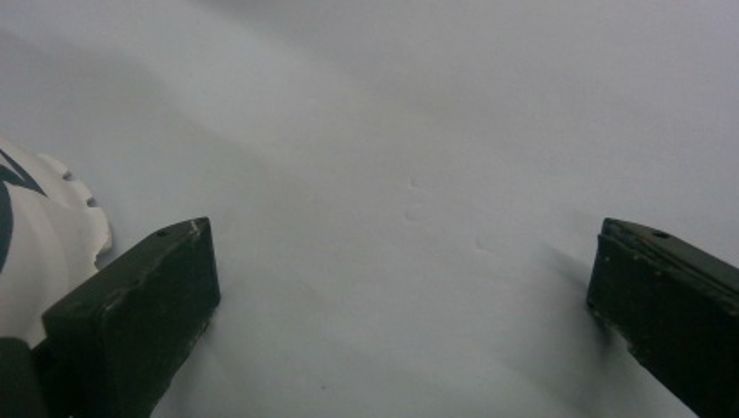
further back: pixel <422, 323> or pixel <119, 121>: pixel <119, 121>
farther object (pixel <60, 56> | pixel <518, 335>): pixel <60, 56>
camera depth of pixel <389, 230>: 0.107 m
